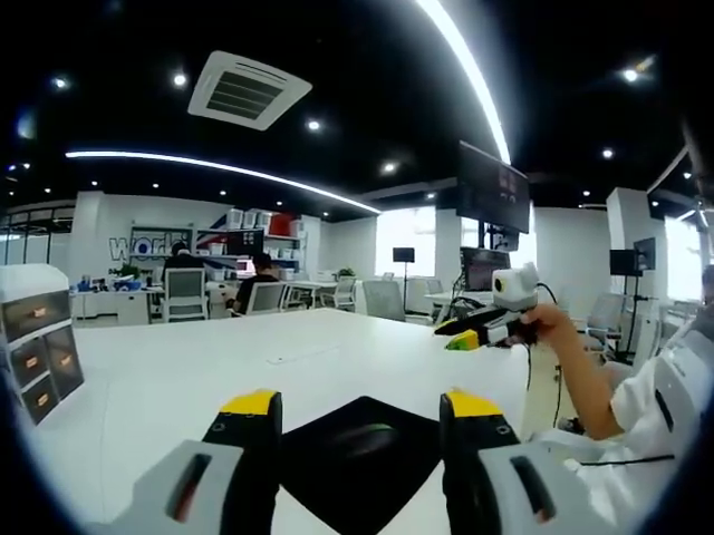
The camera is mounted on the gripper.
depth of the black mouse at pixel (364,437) about 27 cm
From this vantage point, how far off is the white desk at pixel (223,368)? about 48 cm
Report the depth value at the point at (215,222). about 448 cm
